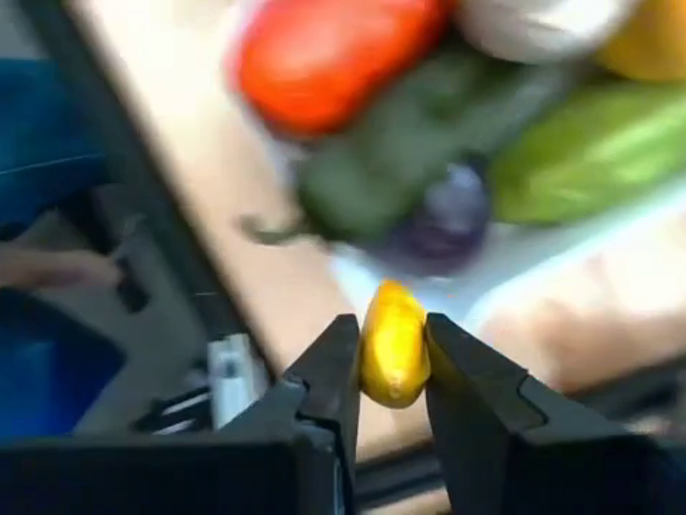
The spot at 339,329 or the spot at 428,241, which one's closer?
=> the spot at 339,329
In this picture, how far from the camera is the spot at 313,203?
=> 14.3 centimetres
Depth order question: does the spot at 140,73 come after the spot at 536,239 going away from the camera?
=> yes
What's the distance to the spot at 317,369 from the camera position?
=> 7.5 centimetres
